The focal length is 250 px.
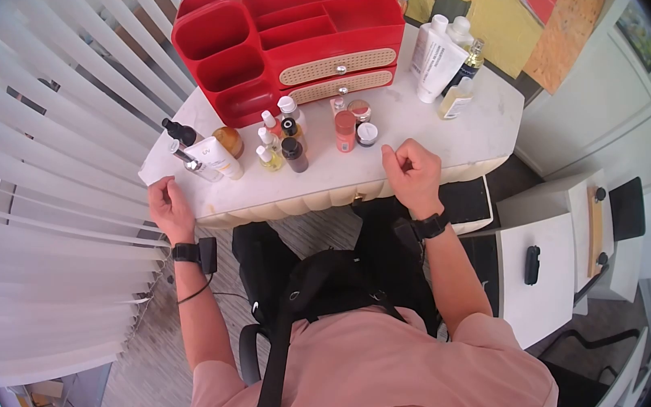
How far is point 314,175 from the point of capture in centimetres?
43.8

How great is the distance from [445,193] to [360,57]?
0.375m

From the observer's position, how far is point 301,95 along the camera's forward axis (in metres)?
0.408

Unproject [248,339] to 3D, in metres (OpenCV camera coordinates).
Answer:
(-0.180, 0.324, 0.503)

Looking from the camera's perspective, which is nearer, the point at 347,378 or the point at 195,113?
the point at 347,378

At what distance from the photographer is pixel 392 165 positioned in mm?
381

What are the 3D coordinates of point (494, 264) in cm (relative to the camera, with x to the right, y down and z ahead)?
(47.7, 17.0, 56.2)

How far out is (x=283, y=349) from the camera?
0.309 m

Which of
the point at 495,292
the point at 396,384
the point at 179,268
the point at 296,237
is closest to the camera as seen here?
the point at 396,384

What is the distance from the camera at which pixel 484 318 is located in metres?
0.313

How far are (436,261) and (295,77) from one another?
38.6 centimetres

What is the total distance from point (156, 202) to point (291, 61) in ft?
1.141

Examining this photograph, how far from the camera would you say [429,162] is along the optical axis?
1.156ft

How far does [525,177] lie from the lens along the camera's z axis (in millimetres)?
949

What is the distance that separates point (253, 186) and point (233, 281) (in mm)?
805

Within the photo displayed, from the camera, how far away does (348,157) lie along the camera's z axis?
44.2cm

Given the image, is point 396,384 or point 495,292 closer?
point 396,384

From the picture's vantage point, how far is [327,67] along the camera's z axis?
13.89 inches

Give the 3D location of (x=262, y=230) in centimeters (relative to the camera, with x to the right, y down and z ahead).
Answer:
(-17.2, 7.3, 66.4)

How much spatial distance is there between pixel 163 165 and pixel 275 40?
35.4 cm

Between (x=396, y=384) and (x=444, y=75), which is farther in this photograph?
(x=444, y=75)

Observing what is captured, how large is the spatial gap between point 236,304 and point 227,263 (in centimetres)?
20.2

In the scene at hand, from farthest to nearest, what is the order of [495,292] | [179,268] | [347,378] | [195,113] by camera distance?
[495,292] > [195,113] > [179,268] > [347,378]
